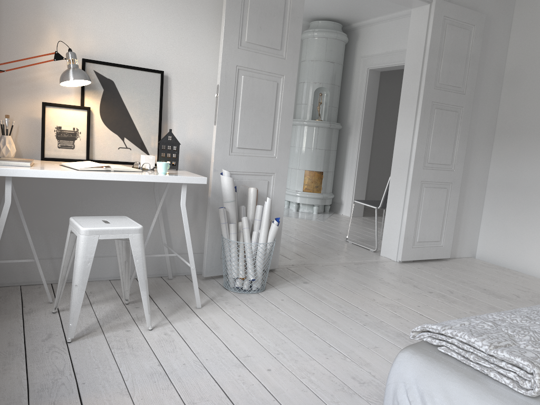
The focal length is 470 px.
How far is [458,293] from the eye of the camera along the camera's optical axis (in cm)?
353

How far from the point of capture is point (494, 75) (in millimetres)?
4620

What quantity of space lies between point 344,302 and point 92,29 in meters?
2.33

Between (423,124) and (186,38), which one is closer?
(186,38)

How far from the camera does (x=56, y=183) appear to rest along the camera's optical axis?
9.39 feet

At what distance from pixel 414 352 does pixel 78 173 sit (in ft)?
5.82

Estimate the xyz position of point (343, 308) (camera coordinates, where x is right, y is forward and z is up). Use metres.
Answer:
(0.47, 2.99, -0.69)

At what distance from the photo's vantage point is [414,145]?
419cm

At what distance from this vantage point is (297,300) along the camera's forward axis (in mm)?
3050

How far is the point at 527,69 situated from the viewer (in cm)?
447

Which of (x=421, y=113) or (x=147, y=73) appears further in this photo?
(x=421, y=113)

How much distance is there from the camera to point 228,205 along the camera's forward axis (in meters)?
3.14

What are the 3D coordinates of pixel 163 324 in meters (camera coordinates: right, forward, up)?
(-0.56, 2.47, -0.65)

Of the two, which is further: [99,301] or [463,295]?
[463,295]

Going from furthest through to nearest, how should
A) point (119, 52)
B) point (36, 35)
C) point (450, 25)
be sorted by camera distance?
point (450, 25), point (119, 52), point (36, 35)

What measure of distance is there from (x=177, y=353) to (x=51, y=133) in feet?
4.86

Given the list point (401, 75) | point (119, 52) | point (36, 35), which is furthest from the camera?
point (401, 75)

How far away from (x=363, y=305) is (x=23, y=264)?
2148mm

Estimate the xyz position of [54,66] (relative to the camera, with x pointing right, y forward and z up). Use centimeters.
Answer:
(-127, 275, 79)

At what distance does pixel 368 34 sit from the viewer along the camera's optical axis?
21.7 feet

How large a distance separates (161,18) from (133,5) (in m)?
0.18

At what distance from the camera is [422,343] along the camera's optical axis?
124cm

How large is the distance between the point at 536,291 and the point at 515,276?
44cm
